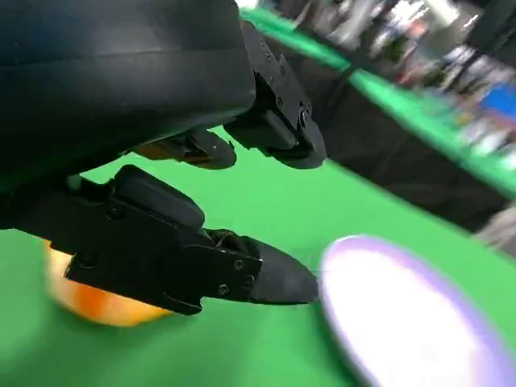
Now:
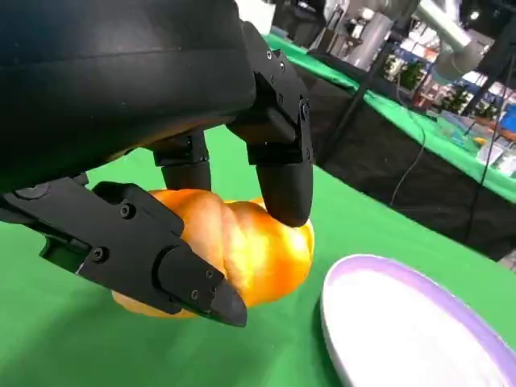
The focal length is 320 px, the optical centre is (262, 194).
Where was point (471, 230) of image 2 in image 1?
[453, 206]
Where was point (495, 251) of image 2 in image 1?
[473, 224]
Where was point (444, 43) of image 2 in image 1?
[432, 19]
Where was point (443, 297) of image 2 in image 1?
[430, 274]
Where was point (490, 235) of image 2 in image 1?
[470, 210]
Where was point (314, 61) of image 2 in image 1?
[302, 38]
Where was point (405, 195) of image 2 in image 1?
[391, 173]
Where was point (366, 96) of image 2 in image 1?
[353, 78]
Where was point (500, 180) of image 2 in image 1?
[479, 160]
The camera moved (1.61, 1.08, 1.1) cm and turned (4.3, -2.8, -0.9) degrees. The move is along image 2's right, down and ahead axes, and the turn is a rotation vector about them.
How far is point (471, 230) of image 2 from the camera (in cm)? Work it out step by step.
In image 1: (453, 206)
Lens distortion: small
With the camera's turn undone = (453, 206) rotated by (-4.3, 2.8, 0.9) degrees = (476, 234)
Disparity in x = 476 - 471 = 5 px, too small to triangulate
Depth ~ 92.0 cm
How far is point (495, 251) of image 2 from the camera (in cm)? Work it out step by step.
In image 1: (473, 224)
Lens distortion: small
With the camera's turn undone = (473, 224) rotated by (-4.3, 2.8, 0.9) degrees = (498, 254)
Disparity in x = 498 - 495 = 3 px, too small to triangulate
Depth ~ 91.6 cm
